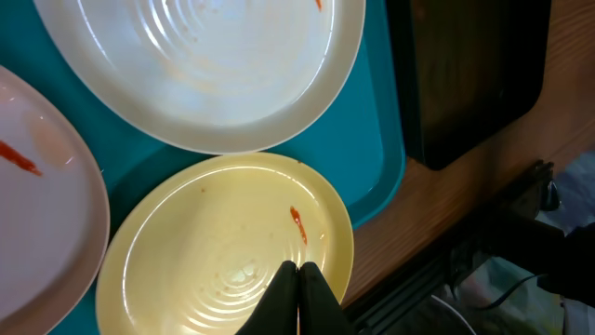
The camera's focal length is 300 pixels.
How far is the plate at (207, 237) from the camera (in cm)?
21.5
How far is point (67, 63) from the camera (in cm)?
15.5
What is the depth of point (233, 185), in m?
0.211
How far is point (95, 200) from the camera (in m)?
0.169
